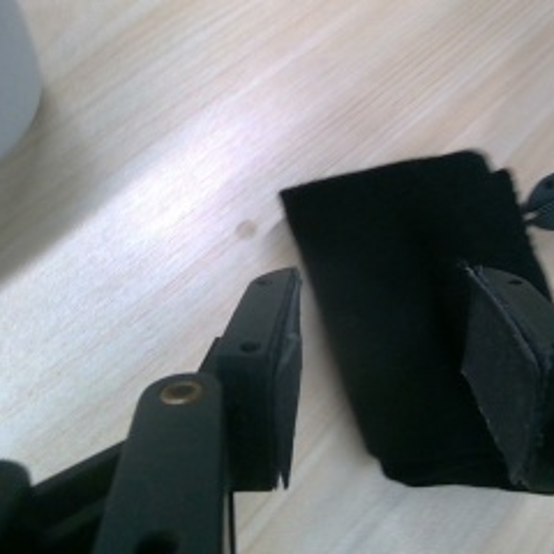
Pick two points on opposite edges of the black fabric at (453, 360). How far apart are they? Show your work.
Physical size ≈ 10.4 cm
Opposite edges: (388, 166), (495, 486)
Apparent size = √((495 - 388)² + (486 - 166)²) = 337 px
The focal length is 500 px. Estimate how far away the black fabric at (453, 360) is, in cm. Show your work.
Distance from the camera = focal length · physical size / apparent size = 500 · 10.4 / 337 = 15.4 cm
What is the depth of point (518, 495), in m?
0.171
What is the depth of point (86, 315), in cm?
14.1
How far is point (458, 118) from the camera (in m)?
0.190
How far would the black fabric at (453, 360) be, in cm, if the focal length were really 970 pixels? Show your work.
Distance from the camera = focal length · physical size / apparent size = 970 · 10.4 / 337 = 29.9 cm
